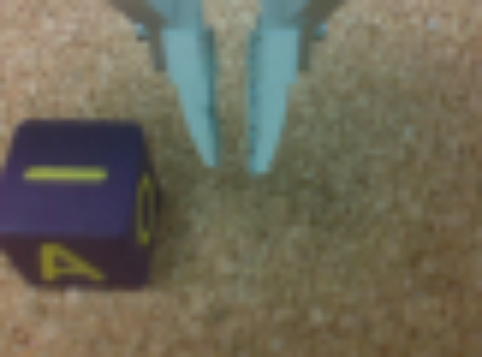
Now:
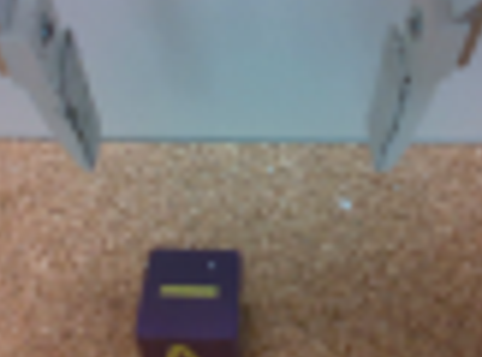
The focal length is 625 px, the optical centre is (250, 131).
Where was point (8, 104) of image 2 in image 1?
out of view
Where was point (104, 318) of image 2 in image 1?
out of view
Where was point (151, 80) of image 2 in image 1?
out of view
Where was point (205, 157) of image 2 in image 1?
out of view
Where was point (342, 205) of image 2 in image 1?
out of view
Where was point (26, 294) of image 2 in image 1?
out of view
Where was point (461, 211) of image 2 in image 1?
[0, 62]
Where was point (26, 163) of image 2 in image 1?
out of view
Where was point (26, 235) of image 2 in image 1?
out of view
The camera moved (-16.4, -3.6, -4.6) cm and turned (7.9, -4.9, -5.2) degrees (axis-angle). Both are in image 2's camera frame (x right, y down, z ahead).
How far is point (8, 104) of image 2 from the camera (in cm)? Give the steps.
Match in image 1: out of view, so can't triangulate
Depth by eye ≈ 30.0 cm
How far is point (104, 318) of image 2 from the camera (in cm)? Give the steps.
Match in image 1: out of view, so can't triangulate
Depth by eye ≈ 24.7 cm
